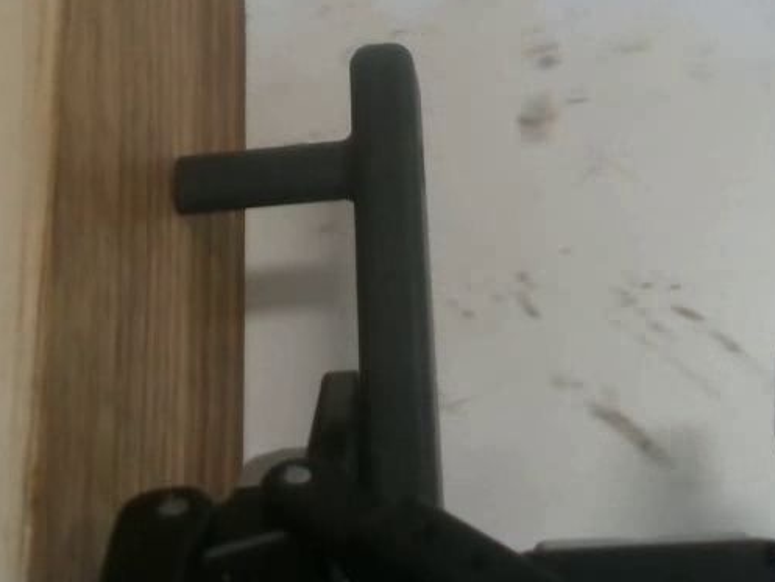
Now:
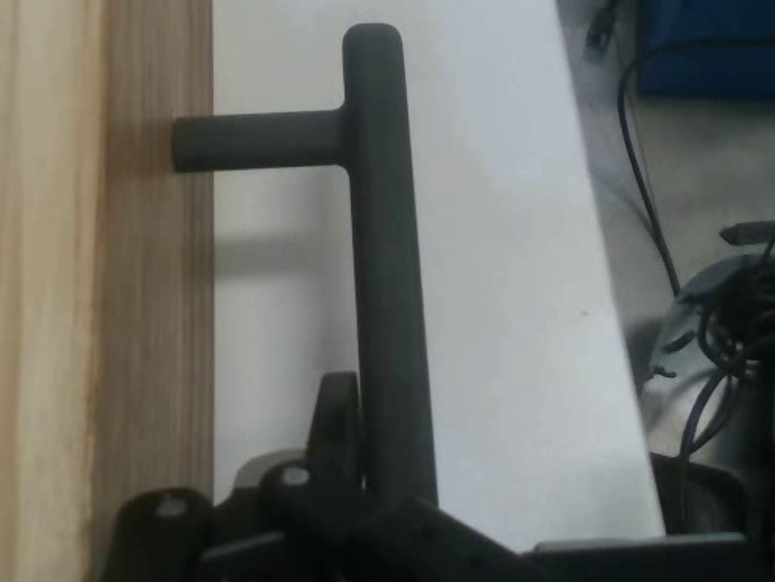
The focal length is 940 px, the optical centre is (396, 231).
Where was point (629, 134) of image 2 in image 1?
out of view
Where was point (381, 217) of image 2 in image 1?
moved
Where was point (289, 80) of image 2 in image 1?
out of view
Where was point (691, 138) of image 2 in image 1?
out of view
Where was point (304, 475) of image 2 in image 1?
on the gripper
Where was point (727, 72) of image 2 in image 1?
out of view
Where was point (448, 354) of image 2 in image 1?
out of view
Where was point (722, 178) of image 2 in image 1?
out of view
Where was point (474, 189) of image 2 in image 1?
out of view
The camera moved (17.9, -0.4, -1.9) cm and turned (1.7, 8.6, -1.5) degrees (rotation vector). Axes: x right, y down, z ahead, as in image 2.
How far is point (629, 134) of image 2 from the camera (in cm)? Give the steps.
Same point in image 1: out of view, so can't triangulate
Depth by eye ≈ 100.6 cm
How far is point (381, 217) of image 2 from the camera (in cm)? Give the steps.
Same point in image 1: it moved, so can't triangulate
Depth by eye ≈ 19.8 cm
